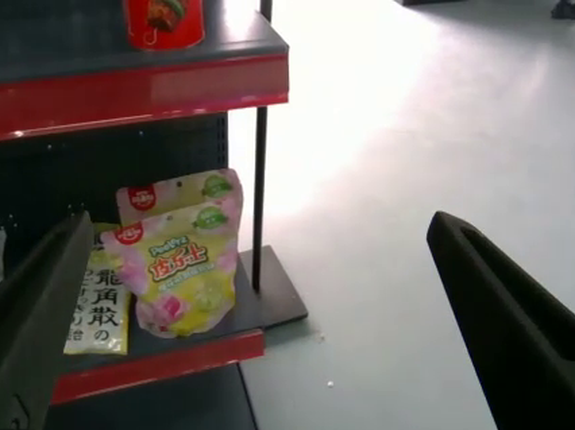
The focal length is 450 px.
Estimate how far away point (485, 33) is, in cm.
256.2
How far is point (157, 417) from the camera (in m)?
0.980
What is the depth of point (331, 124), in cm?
191.1
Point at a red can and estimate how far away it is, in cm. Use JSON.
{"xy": [163, 20], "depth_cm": 34.3}
